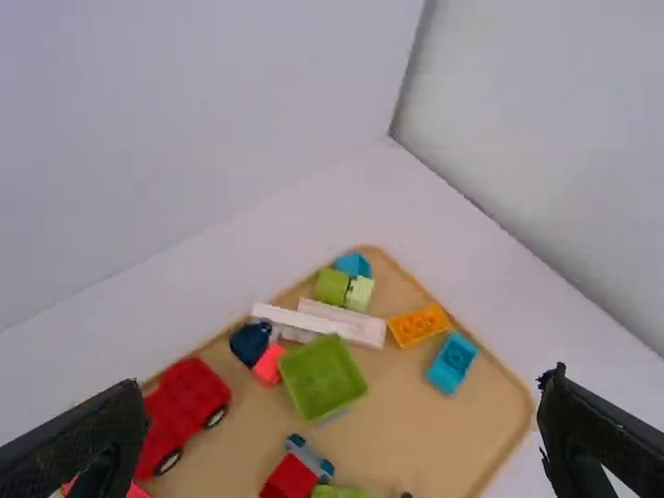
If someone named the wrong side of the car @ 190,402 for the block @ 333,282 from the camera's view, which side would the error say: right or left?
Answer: Left
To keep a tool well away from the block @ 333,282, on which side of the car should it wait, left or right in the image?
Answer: Left
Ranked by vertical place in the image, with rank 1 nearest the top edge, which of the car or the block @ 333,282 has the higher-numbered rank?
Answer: The car
